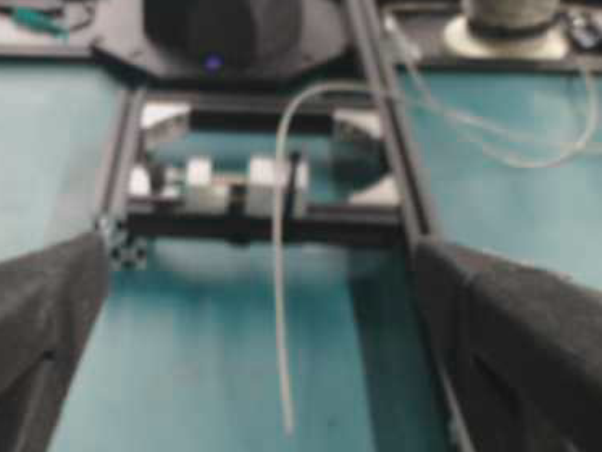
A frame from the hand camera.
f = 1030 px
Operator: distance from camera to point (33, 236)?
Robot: 58.1 centimetres
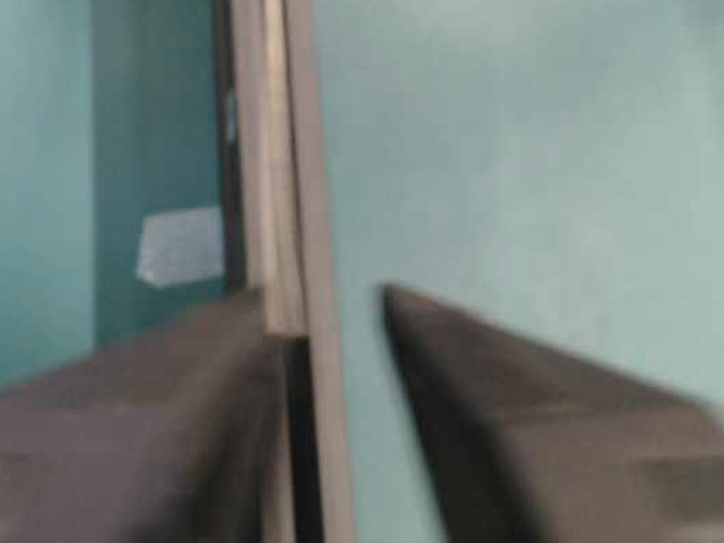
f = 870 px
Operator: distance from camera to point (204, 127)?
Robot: 22.2 centimetres
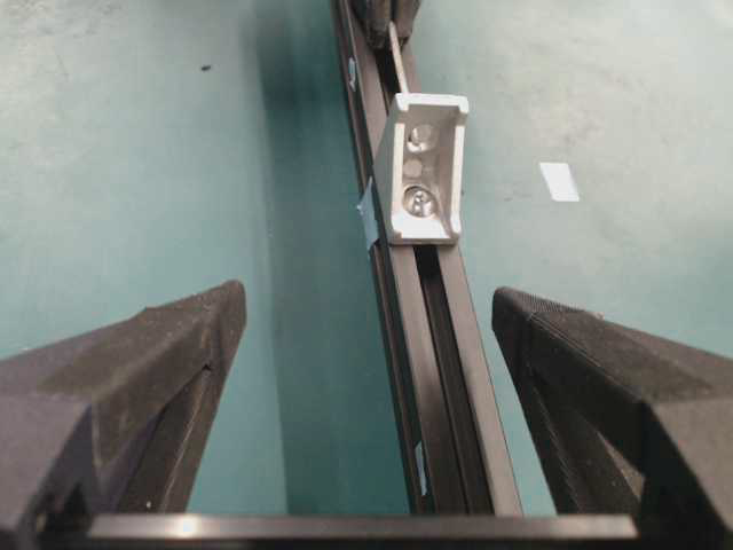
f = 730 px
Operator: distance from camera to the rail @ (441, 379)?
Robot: 17.2 centimetres
